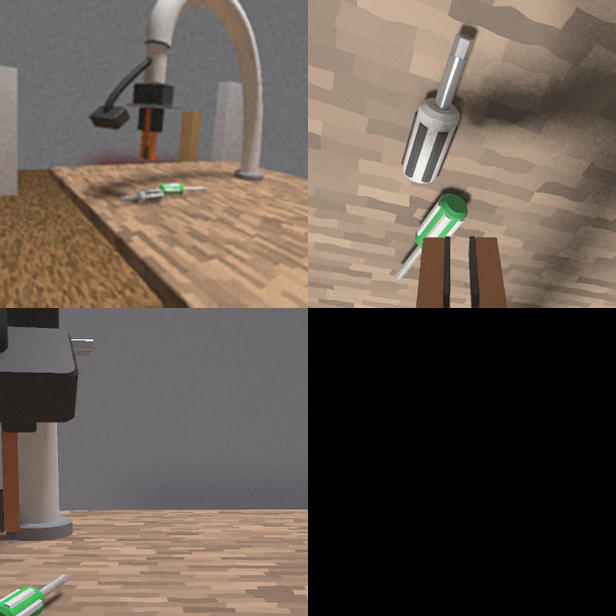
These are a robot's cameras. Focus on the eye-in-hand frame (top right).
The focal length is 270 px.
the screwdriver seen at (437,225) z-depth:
209 mm
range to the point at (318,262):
277 mm
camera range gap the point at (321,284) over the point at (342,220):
63 mm
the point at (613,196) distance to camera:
231 mm
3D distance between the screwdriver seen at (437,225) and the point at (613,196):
148 mm
